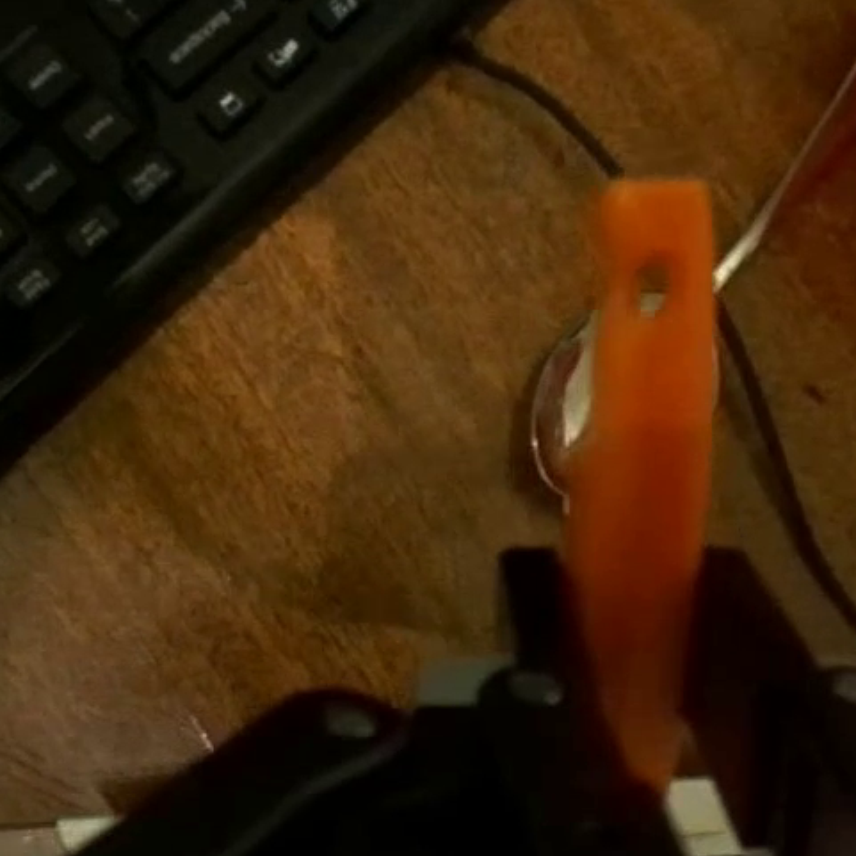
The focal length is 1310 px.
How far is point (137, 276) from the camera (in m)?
0.317
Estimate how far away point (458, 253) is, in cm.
34.6
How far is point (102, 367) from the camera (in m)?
0.328
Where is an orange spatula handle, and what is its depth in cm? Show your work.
Location: (650, 387)
Endpoints: (569, 475), (710, 491)
Size in pixels = √((710 - 569)² + (491 - 475)²) = 142 px
Real size ≈ 1.6 cm
Distance from the camera = focal length · real size / size in pixels = 1310 · 1.6 / 142 = 14.8 cm
